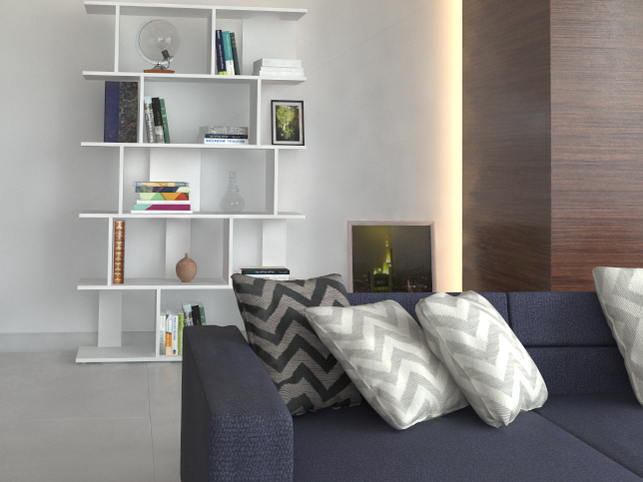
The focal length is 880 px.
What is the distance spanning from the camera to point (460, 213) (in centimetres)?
510

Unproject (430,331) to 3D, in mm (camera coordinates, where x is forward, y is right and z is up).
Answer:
(2538, 300, -246)

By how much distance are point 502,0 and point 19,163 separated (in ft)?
8.64

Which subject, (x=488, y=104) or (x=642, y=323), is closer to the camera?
(x=642, y=323)

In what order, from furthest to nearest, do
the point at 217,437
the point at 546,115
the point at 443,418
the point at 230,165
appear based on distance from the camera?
the point at 230,165 → the point at 546,115 → the point at 443,418 → the point at 217,437

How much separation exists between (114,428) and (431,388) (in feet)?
4.80

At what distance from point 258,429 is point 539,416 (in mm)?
1097

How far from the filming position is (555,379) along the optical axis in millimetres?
2916

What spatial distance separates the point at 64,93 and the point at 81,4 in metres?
0.49

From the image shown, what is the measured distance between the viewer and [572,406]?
9.06 feet

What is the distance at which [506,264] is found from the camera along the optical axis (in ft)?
14.5

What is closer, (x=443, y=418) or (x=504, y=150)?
(x=443, y=418)

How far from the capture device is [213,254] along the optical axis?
482 centimetres

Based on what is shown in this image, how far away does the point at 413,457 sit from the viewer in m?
2.18

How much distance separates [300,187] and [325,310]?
244cm

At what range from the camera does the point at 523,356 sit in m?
2.66

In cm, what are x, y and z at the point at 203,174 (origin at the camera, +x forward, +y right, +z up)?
(477, -64, 36)

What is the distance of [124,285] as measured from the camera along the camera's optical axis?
4429 millimetres

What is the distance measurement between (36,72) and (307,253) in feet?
5.81

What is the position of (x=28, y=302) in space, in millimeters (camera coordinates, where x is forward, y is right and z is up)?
(4636, -1544, -329)

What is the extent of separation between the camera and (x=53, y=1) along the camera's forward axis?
4516 millimetres

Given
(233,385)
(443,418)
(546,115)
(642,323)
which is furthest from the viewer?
(546,115)
